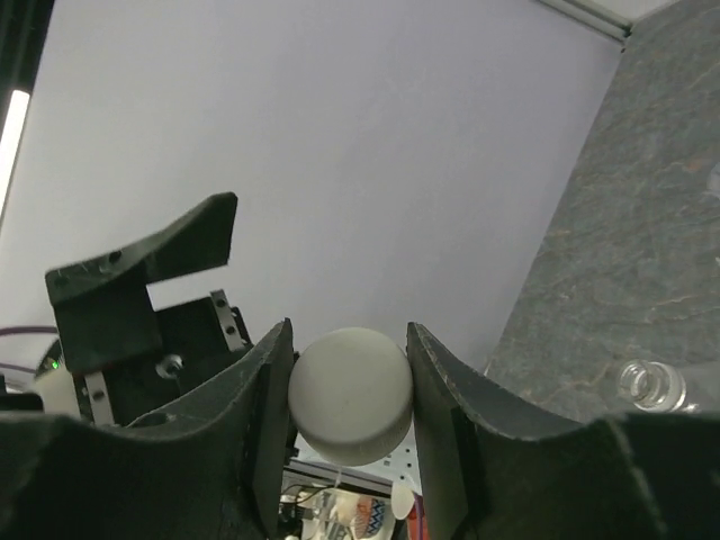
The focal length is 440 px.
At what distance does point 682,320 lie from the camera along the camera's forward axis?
0.48 metres

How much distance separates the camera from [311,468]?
896 millimetres

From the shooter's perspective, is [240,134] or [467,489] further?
[240,134]

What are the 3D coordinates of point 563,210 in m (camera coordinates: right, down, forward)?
(0.364, -0.107, 0.778)

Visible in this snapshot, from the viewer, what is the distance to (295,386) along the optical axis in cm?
12.4

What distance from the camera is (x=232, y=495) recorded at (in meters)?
0.07

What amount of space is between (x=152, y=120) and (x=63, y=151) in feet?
0.54

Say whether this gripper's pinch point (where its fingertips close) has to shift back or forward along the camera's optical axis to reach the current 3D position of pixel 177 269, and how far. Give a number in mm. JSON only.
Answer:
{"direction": "forward", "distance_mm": 109}

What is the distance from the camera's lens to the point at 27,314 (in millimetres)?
810

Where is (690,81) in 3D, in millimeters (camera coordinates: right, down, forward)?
(446, -254, 584)

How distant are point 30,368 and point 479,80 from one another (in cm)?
99.8

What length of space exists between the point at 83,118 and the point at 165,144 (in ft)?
0.46

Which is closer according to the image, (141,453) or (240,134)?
(141,453)

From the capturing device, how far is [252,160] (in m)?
0.80

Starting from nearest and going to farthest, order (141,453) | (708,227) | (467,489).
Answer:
(141,453), (467,489), (708,227)

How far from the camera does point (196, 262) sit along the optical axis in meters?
0.26

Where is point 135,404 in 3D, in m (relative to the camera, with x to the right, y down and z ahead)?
(-0.127, 0.076, 0.249)

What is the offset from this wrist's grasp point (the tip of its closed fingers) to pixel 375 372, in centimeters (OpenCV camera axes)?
(0.7, 0.8, -2.4)

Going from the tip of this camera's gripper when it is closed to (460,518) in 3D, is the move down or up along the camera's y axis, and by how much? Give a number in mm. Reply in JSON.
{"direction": "down", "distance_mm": 20}

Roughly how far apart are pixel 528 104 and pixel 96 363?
0.84 meters

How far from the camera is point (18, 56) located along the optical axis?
0.71 m

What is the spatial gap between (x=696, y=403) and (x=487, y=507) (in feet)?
0.89

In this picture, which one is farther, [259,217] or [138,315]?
[259,217]

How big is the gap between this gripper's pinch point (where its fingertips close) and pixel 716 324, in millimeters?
471

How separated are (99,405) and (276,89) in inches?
26.45

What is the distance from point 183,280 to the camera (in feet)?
2.72

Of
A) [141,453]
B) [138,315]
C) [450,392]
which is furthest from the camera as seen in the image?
[138,315]
